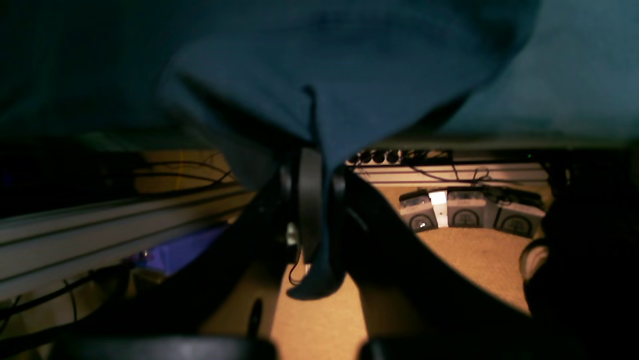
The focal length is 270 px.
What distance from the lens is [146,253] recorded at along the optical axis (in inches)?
13.70

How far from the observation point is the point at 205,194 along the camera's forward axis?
434 millimetres

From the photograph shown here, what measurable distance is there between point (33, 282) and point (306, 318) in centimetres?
96.8

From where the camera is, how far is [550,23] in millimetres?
134

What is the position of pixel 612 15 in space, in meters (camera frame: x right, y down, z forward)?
(0.140, -0.079, 0.127)

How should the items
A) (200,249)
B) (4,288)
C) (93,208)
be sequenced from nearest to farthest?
(4,288)
(93,208)
(200,249)

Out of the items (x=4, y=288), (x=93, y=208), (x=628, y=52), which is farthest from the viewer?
(x=93, y=208)

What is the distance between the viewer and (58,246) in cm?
24.1

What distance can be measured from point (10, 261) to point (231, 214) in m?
0.295

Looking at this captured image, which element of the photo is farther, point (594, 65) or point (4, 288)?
point (4, 288)

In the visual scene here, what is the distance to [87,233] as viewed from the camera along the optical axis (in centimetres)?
26.5

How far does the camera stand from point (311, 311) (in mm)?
1048

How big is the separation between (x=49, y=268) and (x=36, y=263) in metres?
0.013

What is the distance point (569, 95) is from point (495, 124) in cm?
3.5

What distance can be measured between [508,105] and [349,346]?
1087mm

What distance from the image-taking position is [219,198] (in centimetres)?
46.3

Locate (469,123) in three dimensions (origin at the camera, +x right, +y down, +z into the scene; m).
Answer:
(0.083, -0.031, 0.152)

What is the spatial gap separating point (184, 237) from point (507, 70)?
40.7 cm

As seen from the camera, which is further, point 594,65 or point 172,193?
point 172,193

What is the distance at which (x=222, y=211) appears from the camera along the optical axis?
0.468m

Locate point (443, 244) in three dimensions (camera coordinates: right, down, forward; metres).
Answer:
(0.383, 0.199, 0.849)

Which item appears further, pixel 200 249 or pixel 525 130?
pixel 200 249

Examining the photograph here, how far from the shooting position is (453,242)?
840 millimetres
